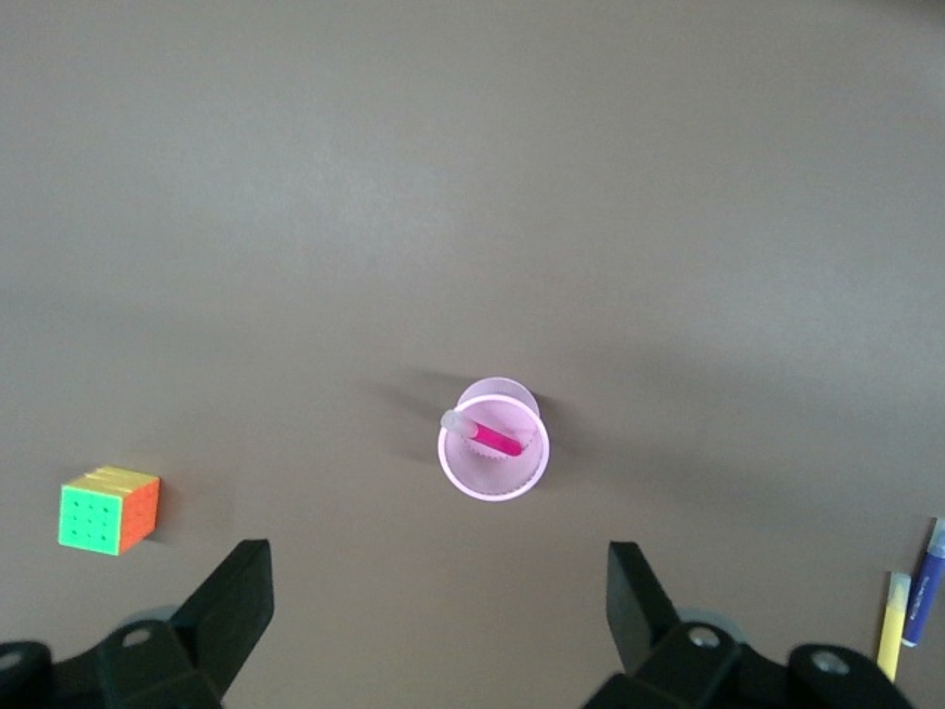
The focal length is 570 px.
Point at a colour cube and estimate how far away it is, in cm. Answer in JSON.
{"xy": [110, 505], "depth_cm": 53.5}
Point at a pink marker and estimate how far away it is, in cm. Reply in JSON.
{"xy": [454, 421], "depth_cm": 44.9}
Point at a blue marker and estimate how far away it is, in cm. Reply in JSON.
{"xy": [917, 598], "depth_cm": 55.3}
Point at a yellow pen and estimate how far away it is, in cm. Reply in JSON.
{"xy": [891, 638], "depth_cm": 55.8}
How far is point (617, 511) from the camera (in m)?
0.567
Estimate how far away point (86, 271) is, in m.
0.563
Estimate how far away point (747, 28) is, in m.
0.498
